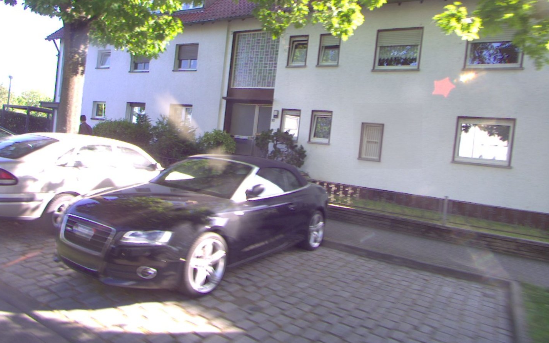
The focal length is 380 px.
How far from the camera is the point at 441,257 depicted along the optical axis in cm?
629

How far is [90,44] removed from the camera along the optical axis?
9.39 meters

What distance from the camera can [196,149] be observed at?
46.3 feet

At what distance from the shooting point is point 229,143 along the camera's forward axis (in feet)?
50.8

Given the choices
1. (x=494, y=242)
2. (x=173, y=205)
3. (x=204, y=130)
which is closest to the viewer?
(x=173, y=205)

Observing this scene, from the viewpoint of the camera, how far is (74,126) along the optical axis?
8.58m

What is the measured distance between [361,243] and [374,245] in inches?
8.5

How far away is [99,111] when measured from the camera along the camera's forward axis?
73.2 feet

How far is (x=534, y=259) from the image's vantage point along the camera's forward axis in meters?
6.89

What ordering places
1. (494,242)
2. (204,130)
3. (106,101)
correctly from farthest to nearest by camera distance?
(106,101), (204,130), (494,242)

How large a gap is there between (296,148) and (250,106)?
3.21 m

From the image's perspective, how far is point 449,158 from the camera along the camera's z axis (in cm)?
1218

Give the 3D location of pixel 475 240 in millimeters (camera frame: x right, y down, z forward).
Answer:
(3831, 1256, 7410)

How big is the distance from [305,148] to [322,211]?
8.19m

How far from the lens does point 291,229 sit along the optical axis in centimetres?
687

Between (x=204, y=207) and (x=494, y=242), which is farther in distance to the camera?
(x=494, y=242)

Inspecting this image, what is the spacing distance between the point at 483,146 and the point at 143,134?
10720mm

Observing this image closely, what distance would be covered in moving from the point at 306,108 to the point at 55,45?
1708cm

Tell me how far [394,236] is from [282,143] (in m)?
7.30

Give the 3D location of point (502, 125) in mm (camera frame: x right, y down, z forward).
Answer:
(6820, -1342, 11607)

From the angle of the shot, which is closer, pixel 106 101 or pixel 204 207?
pixel 204 207

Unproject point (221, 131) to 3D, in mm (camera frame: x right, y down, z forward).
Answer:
(-2292, -1639, 16166)
